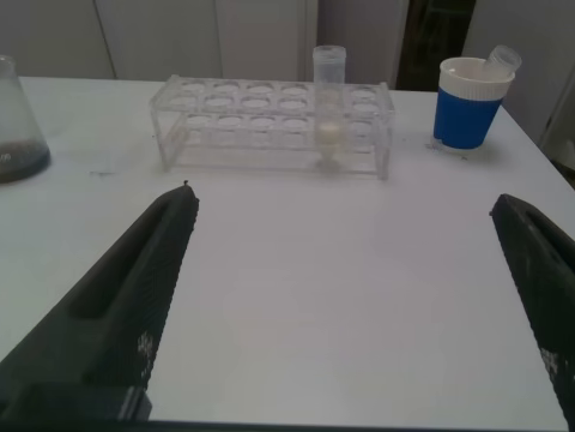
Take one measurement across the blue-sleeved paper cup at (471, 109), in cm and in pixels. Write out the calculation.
Physical span ≈ 10.5 cm
Endpoints: (466, 151), (478, 59)
Apparent span = √((478 − 466)² + (151 − 59)²) = 93 px
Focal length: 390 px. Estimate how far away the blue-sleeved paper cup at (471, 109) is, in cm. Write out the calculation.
Depth = focal length × physical span / apparent span = 390 × 10.5 / 93 = 44.0 cm
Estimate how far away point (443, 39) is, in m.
2.736
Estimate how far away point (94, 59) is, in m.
1.340
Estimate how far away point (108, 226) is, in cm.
34.4
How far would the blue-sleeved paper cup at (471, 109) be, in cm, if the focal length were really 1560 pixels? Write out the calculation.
Depth = focal length × physical span / apparent span = 1560 × 10.5 / 93 = 176.1 cm
